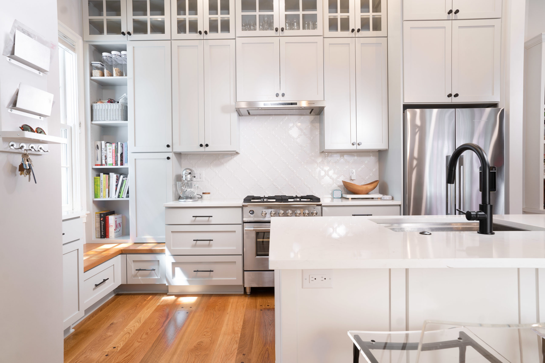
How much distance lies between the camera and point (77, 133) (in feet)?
9.79

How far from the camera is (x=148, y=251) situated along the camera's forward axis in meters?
2.87

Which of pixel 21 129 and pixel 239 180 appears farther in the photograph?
pixel 239 180

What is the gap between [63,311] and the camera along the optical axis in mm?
1921

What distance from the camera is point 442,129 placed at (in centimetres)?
263

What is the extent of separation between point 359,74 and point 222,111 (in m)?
1.54

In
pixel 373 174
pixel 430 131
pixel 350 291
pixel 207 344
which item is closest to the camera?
pixel 350 291

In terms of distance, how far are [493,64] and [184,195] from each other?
340cm

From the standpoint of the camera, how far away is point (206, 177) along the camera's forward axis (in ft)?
11.1

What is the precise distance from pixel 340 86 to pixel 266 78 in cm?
80

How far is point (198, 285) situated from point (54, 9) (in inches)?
96.5

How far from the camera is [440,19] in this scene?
9.00 feet

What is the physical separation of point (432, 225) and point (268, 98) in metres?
2.08

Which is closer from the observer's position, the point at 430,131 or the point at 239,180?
the point at 430,131

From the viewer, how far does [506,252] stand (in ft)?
2.85

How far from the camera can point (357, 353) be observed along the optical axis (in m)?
0.84

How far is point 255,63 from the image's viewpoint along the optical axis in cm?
302

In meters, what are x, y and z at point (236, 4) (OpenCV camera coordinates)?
(-0.39, -1.91, 3.03)

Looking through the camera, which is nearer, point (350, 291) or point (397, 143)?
point (350, 291)

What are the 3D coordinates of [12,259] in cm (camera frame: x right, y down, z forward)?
(-119, 36, 128)

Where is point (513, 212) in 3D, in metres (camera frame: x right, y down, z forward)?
(2.27, 0.29, 2.65)

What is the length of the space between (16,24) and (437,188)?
3148mm

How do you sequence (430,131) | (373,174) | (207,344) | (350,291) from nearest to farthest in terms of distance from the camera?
(350,291)
(207,344)
(430,131)
(373,174)
